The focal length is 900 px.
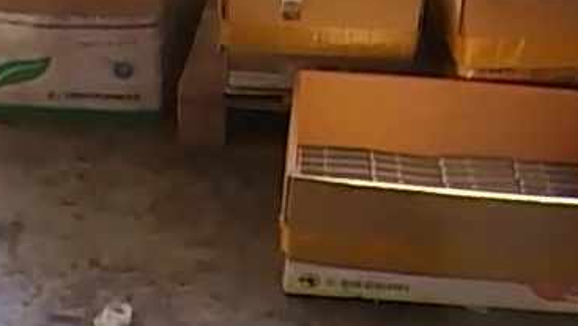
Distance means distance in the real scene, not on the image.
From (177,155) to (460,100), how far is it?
534 mm

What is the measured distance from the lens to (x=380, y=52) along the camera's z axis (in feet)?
5.299

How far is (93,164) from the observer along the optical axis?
1.686 meters

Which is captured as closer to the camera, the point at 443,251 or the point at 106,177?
the point at 443,251

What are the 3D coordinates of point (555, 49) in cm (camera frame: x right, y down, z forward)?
(46.5, -19.8, 153.2)

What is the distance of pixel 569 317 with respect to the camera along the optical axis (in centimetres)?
142.2

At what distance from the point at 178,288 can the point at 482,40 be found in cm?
66.8

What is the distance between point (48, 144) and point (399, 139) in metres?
0.654

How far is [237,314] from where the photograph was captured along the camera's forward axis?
1.411m

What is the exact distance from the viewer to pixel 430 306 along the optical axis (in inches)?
56.78

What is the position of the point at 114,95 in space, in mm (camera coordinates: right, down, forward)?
(-338, -132, 1765)

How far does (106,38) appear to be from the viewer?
1.680m

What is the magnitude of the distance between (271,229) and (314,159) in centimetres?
19.2

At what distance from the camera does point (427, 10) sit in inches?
60.39

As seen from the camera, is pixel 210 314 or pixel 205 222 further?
pixel 205 222

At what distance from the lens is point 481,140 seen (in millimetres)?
1637

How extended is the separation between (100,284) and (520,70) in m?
0.804

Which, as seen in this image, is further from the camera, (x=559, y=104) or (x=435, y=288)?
(x=559, y=104)

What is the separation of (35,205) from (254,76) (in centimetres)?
45.1

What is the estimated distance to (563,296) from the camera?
1408mm

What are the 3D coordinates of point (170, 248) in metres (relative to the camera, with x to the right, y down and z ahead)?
(-0.205, 0.148, 1.585)
